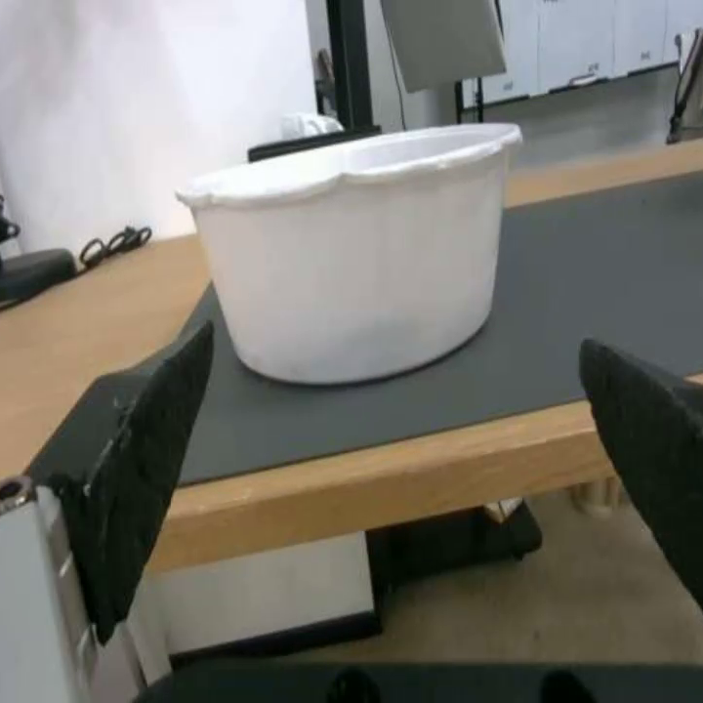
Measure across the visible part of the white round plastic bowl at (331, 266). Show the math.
Actual size: about 18.8 cm
Endpoints: (217, 291), (499, 230)
Size in the image = sqrt((499 - 217)^2 + (291 - 230)^2) = 289 px
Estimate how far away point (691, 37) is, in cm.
203.2
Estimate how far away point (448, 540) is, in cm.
120.5
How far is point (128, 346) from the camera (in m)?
0.429
